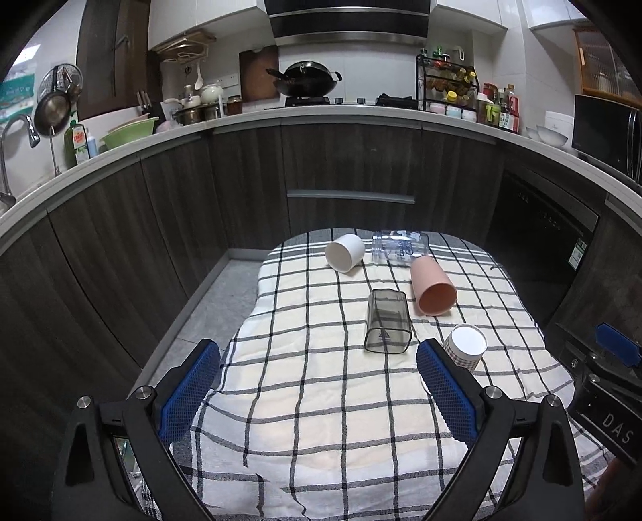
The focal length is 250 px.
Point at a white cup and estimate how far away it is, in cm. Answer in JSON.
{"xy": [344, 252], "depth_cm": 48.6}
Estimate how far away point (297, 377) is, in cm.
32.6
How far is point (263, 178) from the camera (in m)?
1.093
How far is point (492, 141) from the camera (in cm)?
76.8
